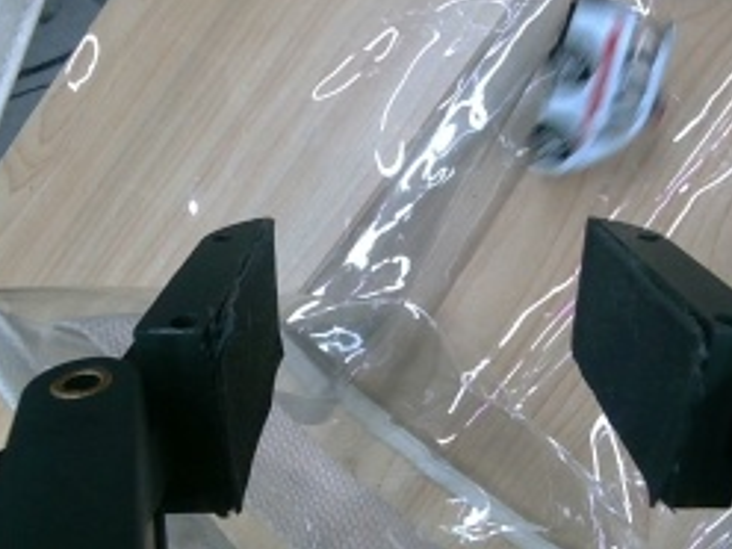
Camera distance of the spot at pixel <379, 122>? No need to be exact.
~29 cm

how far away is the spot at pixel <290, 358> from the spot at pixel <456, 429>
No need to be exact.
~8 cm

In this photo, does the spot at pixel <4, 7> lie less than 9.7 cm from the point the shot was taken from?
nope

please estimate depth for the spot at pixel <456, 429>
No need to be exact.
~26 cm

whats closer to the camera the spot at pixel <706, 476> or the spot at pixel <290, 358>
the spot at pixel <706, 476>

i need the depth for the spot at pixel <538, 243>
No need to be exact.
~26 cm

